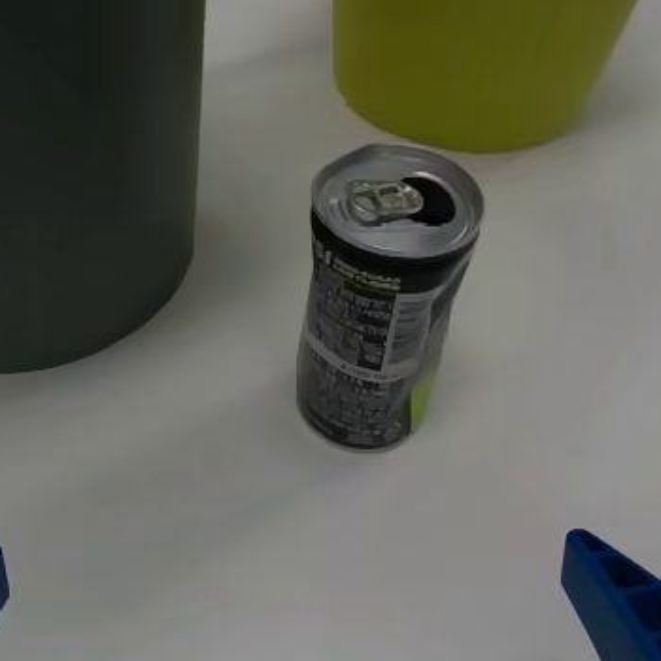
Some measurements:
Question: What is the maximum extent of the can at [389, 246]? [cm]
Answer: 11.2 cm.

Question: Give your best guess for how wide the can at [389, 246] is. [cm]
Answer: 4.5 cm.

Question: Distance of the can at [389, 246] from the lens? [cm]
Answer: 21.2 cm.

